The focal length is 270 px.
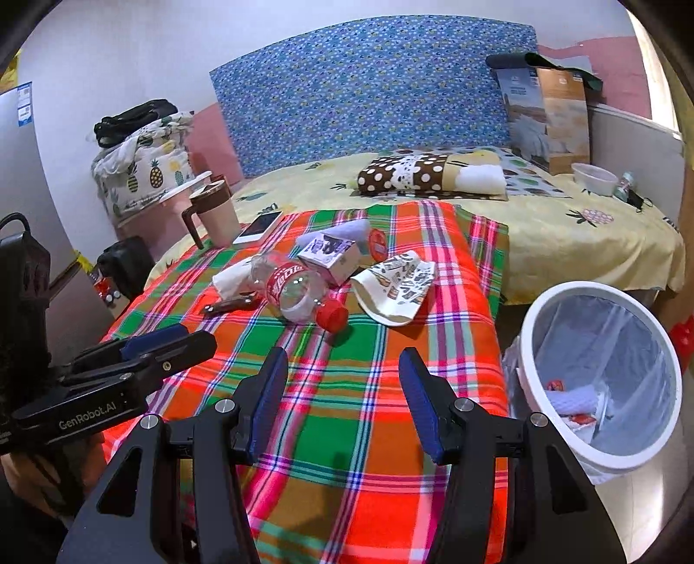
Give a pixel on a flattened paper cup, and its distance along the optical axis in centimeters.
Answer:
(399,286), 28.7 centimeters

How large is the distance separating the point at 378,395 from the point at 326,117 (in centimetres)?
147.5

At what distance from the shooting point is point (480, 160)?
2.272 ft

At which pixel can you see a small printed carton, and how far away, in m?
(333, 255), 0.325 m

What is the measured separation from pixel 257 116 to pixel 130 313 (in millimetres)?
1394

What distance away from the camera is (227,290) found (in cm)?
35.5

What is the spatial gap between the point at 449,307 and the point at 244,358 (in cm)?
22.6

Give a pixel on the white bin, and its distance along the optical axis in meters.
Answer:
[537,346], 0.271 meters

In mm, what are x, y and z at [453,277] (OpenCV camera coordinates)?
(133, -13, 295)

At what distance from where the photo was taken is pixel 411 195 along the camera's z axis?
774 mm

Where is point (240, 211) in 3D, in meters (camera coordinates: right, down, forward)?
(-0.405, -0.313, 1.010)

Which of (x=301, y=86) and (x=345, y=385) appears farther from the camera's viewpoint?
(x=301, y=86)

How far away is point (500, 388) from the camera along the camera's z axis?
0.185 m

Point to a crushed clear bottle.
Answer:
(299, 291)

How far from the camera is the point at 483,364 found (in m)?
0.203

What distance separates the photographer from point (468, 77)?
3.112 feet

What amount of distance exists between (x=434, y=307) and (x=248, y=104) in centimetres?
161.0

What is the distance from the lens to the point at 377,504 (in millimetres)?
133

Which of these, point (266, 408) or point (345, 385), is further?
point (345, 385)

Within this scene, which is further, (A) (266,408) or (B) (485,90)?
(B) (485,90)

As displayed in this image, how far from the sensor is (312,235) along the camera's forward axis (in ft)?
1.292
